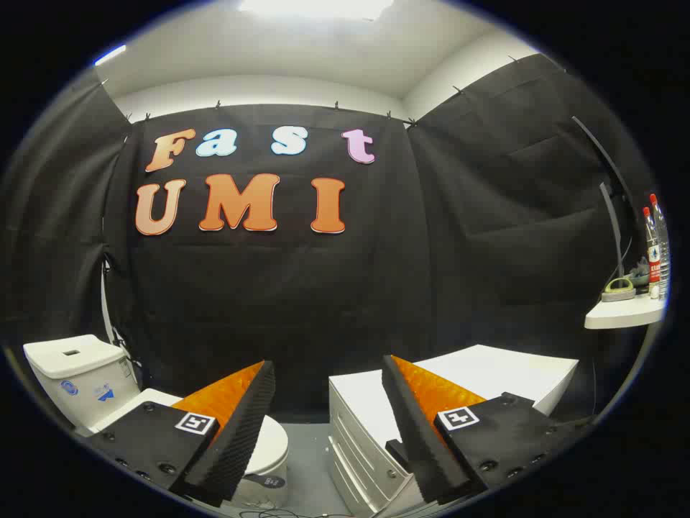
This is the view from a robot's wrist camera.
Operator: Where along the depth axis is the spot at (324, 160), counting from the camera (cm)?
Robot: 109.8 cm
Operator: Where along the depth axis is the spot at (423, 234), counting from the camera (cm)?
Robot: 115.4 cm
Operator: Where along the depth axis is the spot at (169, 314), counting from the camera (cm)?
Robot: 92.5 cm
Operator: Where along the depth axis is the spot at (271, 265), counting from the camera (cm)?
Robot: 101.5 cm
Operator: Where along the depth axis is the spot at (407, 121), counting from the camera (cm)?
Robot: 123.9 cm
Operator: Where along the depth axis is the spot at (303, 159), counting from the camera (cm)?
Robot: 107.6 cm
